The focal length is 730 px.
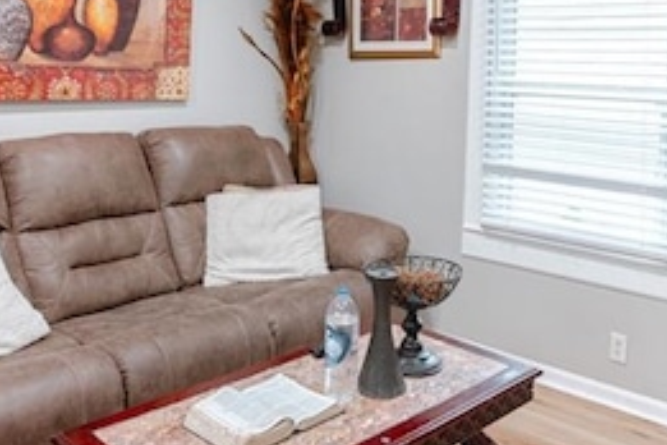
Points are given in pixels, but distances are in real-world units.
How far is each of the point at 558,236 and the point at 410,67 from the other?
1.12 m

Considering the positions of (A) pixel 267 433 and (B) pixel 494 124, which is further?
(B) pixel 494 124

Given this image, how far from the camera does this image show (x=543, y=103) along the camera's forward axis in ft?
10.5

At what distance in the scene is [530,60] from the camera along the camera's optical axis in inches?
127

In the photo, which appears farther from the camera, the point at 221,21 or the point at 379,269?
the point at 221,21

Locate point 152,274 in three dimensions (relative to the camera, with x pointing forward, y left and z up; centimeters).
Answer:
(313, 75, -19)

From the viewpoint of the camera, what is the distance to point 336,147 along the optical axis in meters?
4.06

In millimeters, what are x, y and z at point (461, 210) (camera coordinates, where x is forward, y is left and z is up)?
(3554, -630, 74)

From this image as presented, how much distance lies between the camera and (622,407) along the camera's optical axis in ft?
10.3

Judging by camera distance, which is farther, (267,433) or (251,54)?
(251,54)

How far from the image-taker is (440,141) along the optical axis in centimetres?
359

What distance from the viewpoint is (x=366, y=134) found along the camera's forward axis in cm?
390

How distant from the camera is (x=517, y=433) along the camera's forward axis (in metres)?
2.95

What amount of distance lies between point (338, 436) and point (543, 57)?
2032 millimetres

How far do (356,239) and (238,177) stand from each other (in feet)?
2.14

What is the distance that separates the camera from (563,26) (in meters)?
3.08

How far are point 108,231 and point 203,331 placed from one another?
2.40ft

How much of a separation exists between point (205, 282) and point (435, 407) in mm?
1497

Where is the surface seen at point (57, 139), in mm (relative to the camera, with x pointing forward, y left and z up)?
(3007, 1127, 357)

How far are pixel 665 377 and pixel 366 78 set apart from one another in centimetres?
199

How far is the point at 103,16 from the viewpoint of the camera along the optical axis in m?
3.20
